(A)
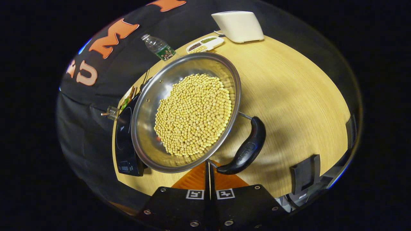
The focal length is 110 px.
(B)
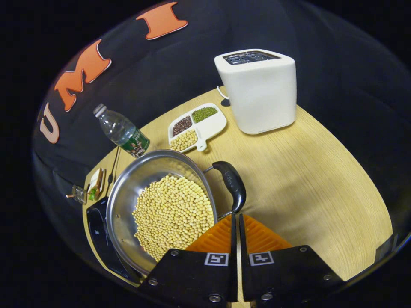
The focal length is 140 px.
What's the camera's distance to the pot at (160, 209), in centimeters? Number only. 23.0
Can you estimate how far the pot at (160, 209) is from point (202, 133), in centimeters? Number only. 19.4
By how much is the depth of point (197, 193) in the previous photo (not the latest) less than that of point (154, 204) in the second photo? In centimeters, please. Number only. 18.0
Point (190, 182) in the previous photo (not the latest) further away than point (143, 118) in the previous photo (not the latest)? No.
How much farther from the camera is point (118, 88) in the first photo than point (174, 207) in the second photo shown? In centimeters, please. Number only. 39.7
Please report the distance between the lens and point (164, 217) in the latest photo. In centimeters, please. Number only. 21.7
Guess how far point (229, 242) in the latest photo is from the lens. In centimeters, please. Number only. 8.0
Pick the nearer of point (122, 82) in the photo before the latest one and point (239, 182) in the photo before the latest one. point (239, 182) in the photo before the latest one
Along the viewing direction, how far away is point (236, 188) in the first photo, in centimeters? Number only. 6.5
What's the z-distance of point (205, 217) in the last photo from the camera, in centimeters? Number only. 18.1
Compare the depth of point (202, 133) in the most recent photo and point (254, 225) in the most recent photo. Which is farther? point (202, 133) in the most recent photo
